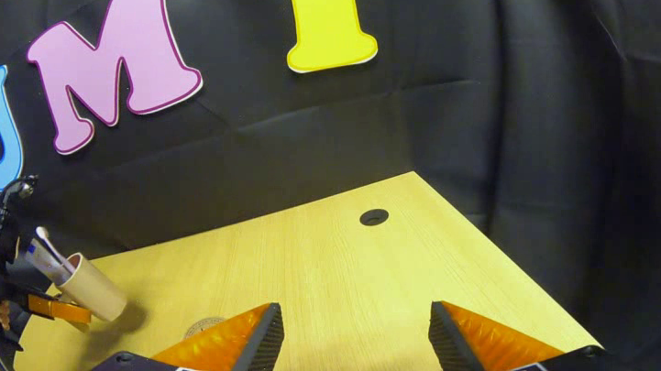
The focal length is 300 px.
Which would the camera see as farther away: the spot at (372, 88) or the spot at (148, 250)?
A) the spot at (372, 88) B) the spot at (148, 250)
B
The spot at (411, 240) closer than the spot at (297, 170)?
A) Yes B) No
A
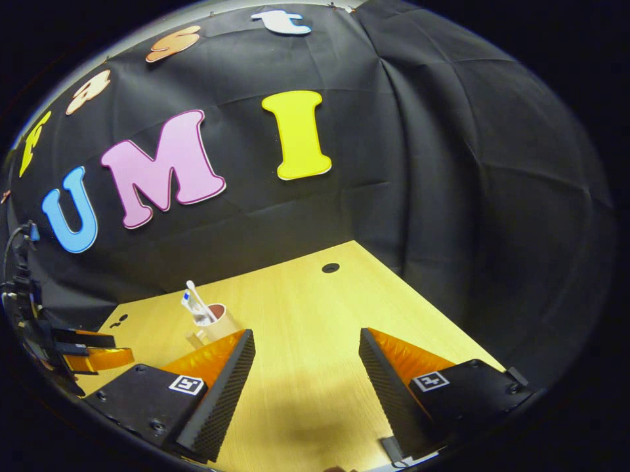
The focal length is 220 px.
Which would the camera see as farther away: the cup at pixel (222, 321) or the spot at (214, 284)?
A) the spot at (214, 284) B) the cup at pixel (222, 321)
A
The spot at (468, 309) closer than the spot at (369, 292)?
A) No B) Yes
A
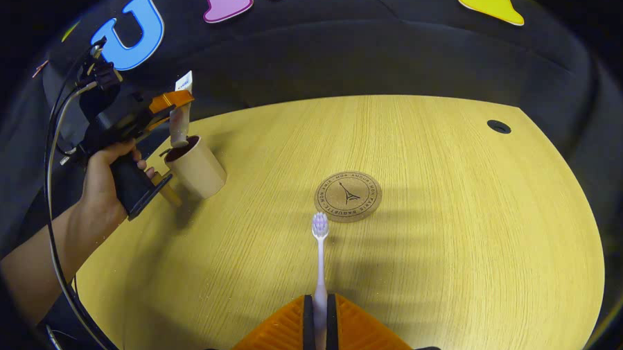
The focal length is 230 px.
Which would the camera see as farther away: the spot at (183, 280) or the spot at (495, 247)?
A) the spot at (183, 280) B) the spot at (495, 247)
A
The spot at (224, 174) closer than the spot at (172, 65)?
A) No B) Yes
B
